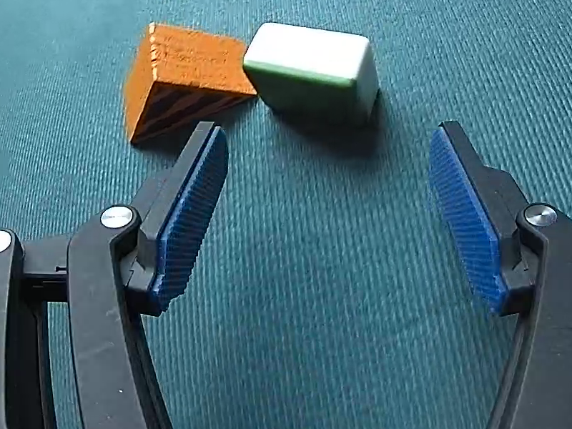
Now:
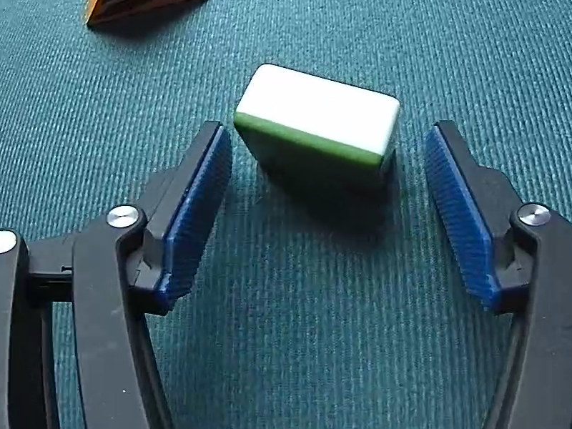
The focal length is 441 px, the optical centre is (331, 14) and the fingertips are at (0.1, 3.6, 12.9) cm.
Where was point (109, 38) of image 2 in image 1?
[157, 156]
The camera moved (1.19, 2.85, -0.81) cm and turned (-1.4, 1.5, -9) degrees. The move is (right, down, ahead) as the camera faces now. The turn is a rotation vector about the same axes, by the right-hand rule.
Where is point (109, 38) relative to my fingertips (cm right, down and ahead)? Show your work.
In image 1: (157, 156)
Lens distortion: too large to triangulate
Depth ≈ 16.6 cm
Right of the camera ≈ -9.2 cm
Down from the camera ≈ 1.0 cm
From the fingertips = (right, down, depth) - fingertips = (-9.2, 1.0, 16.6) - (0.1, 3.6, 12.9) = (-9.3, -2.6, 3.7) cm
Between the fingers? no
